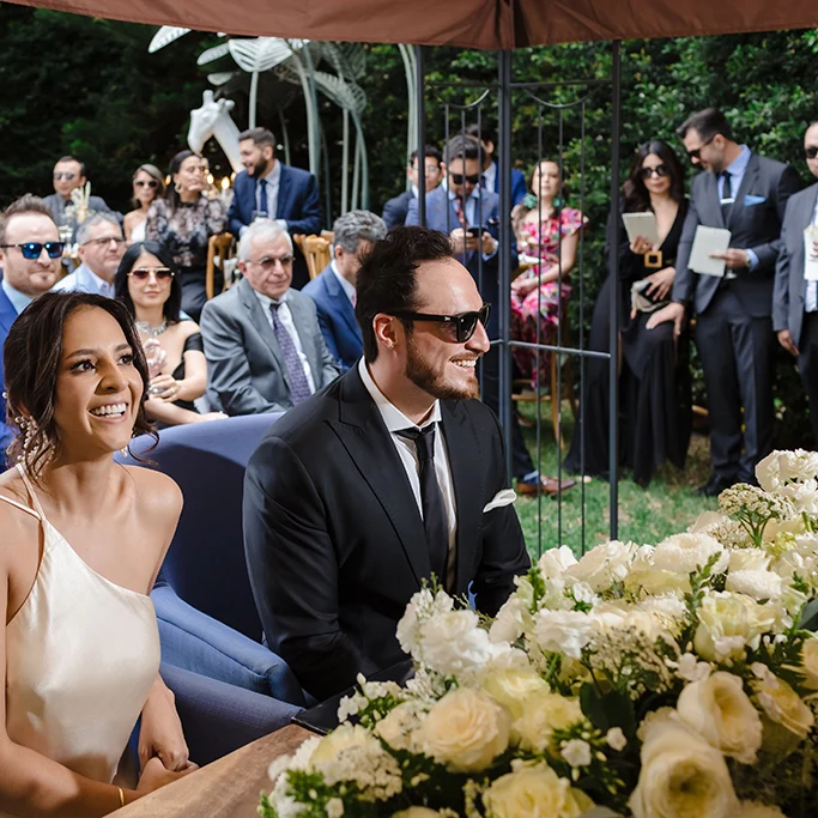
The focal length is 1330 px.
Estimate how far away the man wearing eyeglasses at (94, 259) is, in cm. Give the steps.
Edge pixels: (103, 211), (83, 292)
True size ≈ 33.1 cm
Size in the image = √((103 - 83)² + (292 - 211)²) = 83 px
Distance = focal length × true size / size in the image = 1330 × 33.1 / 83 = 530.4 cm
